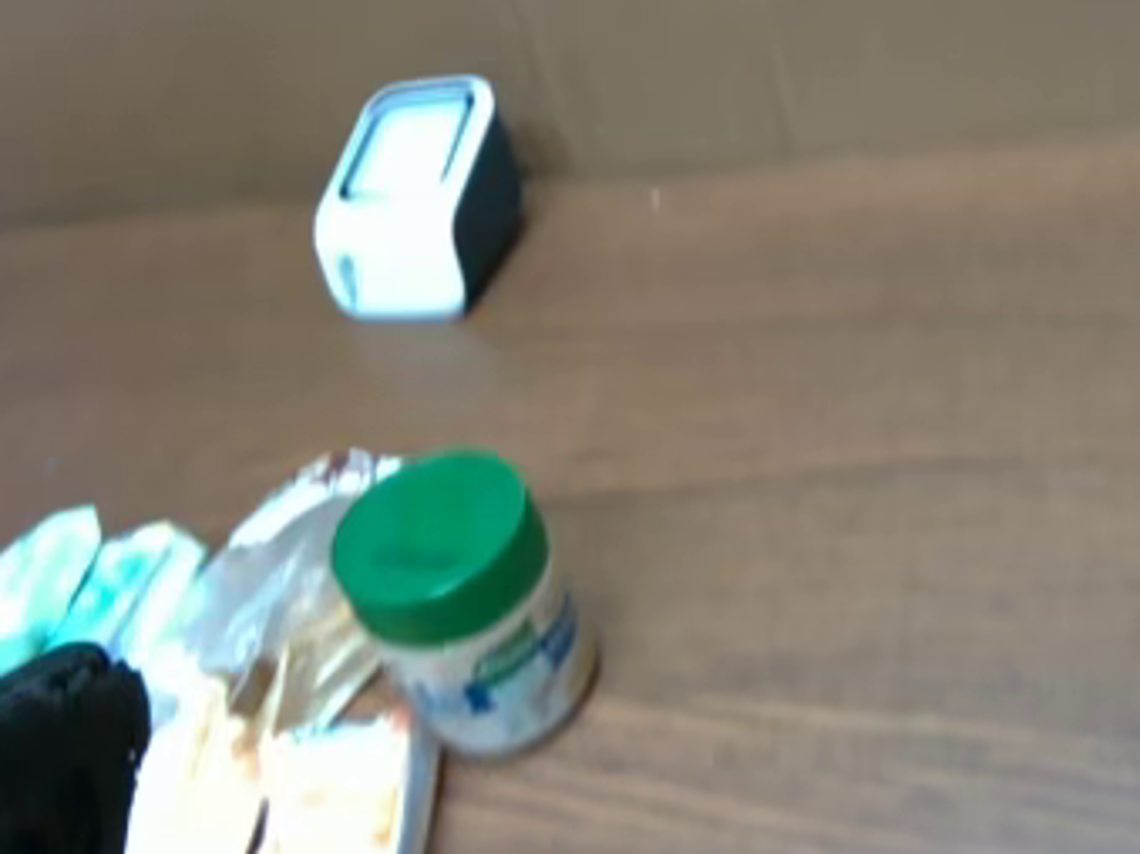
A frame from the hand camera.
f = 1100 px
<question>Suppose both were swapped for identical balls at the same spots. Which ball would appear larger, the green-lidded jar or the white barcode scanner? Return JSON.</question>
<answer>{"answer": "the green-lidded jar"}</answer>
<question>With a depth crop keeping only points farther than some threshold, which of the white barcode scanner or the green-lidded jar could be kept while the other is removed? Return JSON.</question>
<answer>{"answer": "the white barcode scanner"}</answer>
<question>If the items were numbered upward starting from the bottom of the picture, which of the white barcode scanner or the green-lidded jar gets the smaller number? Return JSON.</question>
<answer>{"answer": "the green-lidded jar"}</answer>
